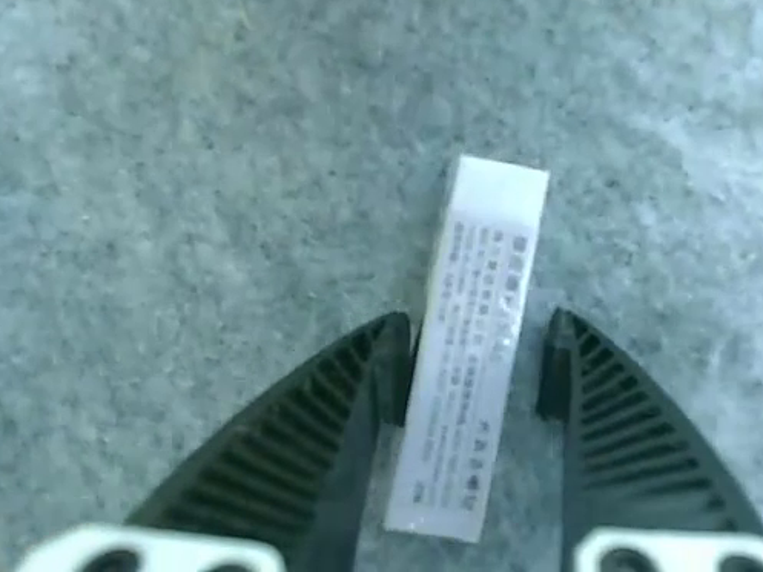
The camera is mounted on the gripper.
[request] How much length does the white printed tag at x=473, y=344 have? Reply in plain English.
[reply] I'd say 65mm.
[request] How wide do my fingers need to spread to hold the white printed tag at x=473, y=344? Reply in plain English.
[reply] Around 16mm across.
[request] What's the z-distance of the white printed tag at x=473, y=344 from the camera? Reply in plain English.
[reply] It's roughly 114mm from the lens.
